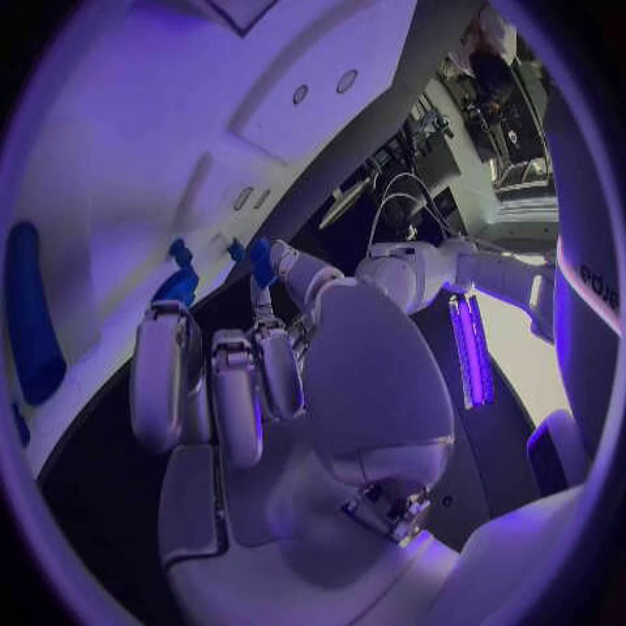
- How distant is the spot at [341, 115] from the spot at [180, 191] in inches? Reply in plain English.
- The Euclidean distance from the spot at [180, 191] to the spot at [341, 115] measures 6.5 in.
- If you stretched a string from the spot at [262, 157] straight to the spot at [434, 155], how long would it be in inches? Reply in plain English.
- Measured in 3D, the distance from the spot at [262, 157] to the spot at [434, 155] is 58.4 in.
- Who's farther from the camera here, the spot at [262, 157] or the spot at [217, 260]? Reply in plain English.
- Of the spot at [262, 157] and the spot at [217, 260], the camera is farther from the spot at [217, 260].
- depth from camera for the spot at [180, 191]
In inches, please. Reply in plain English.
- In camera coordinates, the spot at [180, 191] has a depth of 3.0 in.
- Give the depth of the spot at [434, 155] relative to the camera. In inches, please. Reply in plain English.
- From where the picture was taken, the spot at [434, 155] is about 35.3 in away.
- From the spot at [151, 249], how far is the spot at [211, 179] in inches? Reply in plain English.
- Straight-line distance, the spot at [151, 249] to the spot at [211, 179]: 2.2 in.
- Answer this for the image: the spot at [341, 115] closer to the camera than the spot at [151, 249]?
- Nope.
